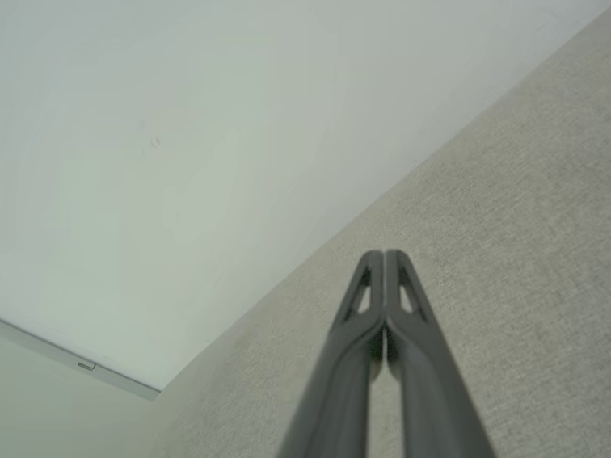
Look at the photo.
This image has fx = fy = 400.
camera range gap the spot at (301, 49) over the spot at (379, 280)	0.47 m.
range to the spot at (498, 18)	0.49 m.
depth reading for the spot at (143, 454)	0.55 m.
farthest of the spot at (513, 426) and the spot at (147, 436)	The spot at (147, 436).
the spot at (154, 73) range from camera	0.62 m.
the spot at (143, 454) → the spot at (154, 73) length	0.52 m.
measured distance the spot at (301, 49) to the spot at (147, 436)	0.58 m.
